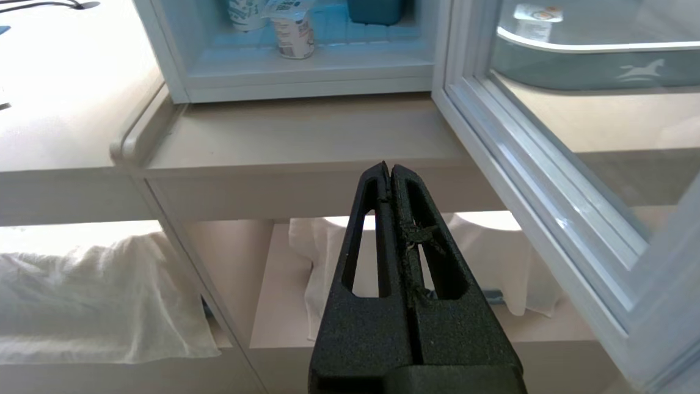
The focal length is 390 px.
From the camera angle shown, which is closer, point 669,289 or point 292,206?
point 669,289

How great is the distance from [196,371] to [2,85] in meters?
0.649

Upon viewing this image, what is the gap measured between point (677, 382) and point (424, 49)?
42.8 cm

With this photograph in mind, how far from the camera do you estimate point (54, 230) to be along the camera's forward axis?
826 millimetres

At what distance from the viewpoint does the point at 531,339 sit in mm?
798

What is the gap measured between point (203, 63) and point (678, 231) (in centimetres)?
52.4

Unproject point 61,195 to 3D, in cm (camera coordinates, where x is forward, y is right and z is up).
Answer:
(49.9, -36.0, 0.2)

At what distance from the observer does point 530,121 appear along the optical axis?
0.367 m

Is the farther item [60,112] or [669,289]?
[60,112]

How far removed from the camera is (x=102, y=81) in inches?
24.71

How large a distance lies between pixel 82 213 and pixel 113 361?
473 mm

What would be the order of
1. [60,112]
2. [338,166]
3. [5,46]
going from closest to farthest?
1. [338,166]
2. [60,112]
3. [5,46]

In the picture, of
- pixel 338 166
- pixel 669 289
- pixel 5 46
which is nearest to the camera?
pixel 669 289

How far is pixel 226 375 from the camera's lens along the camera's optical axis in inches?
35.57

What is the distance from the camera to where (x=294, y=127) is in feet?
1.639

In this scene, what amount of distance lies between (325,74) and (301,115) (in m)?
0.061

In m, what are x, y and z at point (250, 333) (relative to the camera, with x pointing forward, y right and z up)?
(0.834, -0.208, -0.285)

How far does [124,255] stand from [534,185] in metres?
0.746

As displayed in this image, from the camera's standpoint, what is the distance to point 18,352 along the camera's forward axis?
844 mm

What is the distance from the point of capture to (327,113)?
1.695ft

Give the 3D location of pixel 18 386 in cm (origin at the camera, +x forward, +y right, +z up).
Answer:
(94.4, -78.1, -44.5)

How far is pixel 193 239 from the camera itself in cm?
59.0

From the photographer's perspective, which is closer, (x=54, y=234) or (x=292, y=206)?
(x=292, y=206)
